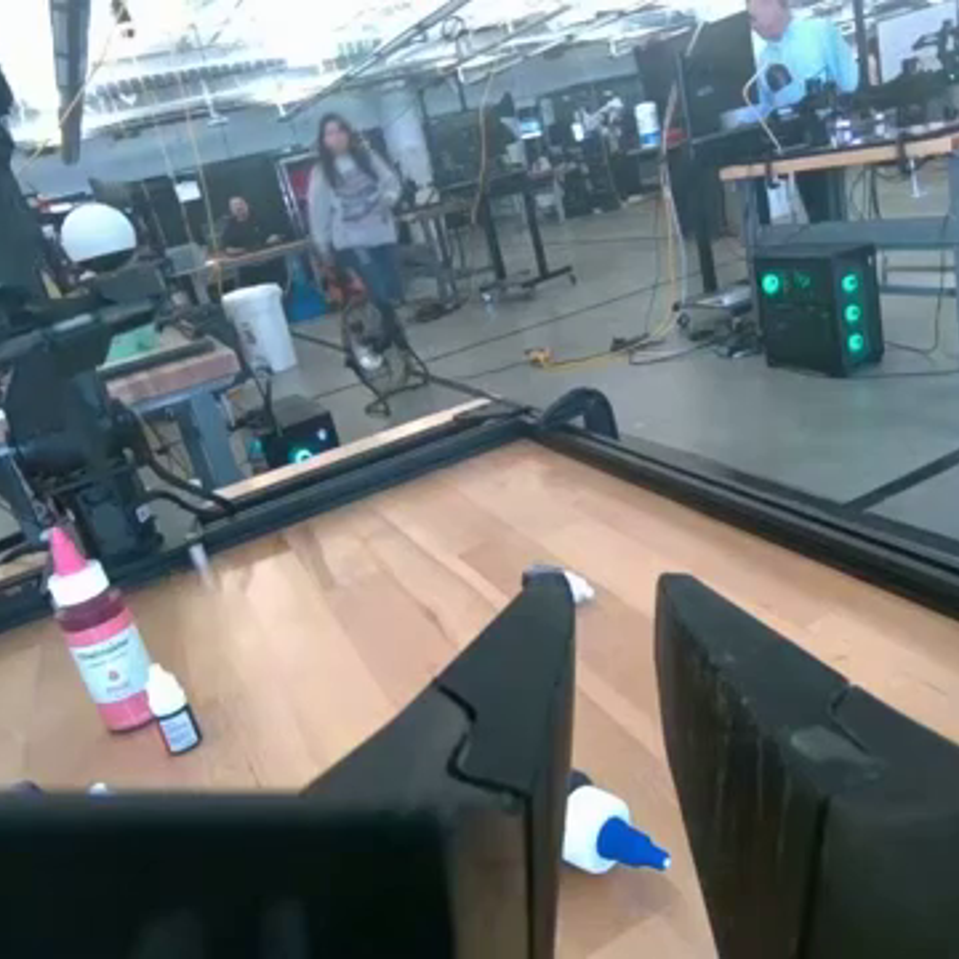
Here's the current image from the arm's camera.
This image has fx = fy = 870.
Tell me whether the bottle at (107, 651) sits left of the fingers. Yes.
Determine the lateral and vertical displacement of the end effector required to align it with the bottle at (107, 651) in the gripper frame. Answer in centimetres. 24.6cm left; 19.7cm down.
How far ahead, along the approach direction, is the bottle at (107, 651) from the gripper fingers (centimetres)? Approx. 31.2cm.
